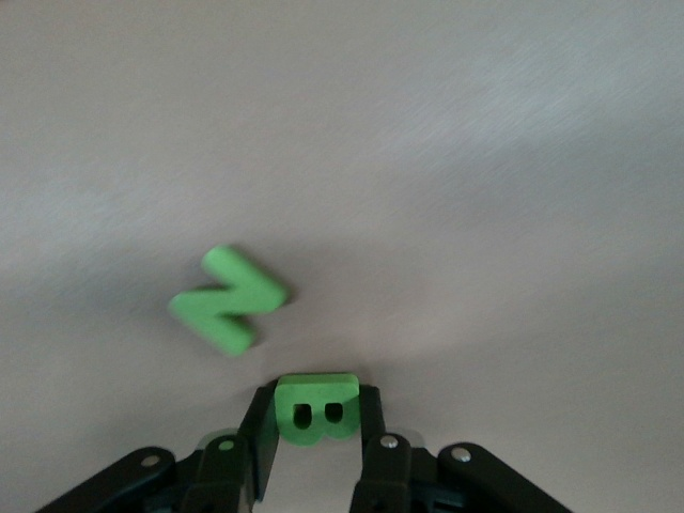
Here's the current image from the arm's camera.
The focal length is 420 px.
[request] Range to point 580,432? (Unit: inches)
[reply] 6.3 inches
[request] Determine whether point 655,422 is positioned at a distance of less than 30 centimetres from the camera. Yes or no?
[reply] Yes
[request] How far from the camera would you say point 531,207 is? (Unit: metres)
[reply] 0.151 metres
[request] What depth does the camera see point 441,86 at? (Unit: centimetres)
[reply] 14.6 centimetres
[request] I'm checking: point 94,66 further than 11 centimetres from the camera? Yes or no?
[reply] Yes
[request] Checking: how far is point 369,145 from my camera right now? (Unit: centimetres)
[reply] 14.9 centimetres
